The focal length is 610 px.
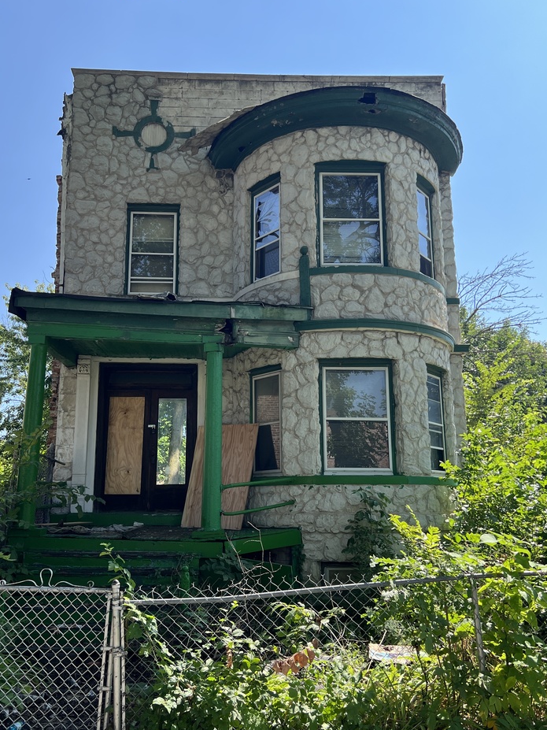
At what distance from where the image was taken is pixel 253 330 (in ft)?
28.2

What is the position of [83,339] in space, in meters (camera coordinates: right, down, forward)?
(-2.65, -0.35, 8.40)

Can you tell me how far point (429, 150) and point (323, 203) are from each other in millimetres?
2453

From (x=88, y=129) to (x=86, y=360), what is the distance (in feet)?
14.8

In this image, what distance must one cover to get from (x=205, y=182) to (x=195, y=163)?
0.41 m

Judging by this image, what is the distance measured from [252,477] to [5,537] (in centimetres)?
381

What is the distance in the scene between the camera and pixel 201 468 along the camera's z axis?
948 centimetres

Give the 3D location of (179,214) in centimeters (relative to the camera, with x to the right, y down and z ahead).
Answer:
(-177, -283, 1143)

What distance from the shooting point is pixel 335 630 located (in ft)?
20.5

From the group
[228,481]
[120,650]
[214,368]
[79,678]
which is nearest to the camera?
[120,650]

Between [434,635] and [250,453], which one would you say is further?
[250,453]

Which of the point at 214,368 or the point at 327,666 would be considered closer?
the point at 327,666

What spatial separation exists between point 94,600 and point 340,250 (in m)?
6.22

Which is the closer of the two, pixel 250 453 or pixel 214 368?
pixel 214 368

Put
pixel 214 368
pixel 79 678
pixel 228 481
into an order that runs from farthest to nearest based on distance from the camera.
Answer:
pixel 228 481, pixel 214 368, pixel 79 678

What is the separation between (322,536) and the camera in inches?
334

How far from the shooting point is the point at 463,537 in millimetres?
5625

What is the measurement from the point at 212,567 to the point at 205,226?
21.8 feet

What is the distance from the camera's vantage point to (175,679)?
3.88m

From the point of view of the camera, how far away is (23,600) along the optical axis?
245 inches

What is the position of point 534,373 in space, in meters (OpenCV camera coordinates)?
(11.07, 0.37, 26.07)

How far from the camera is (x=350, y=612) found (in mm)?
7638

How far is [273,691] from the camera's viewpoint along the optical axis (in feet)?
12.9
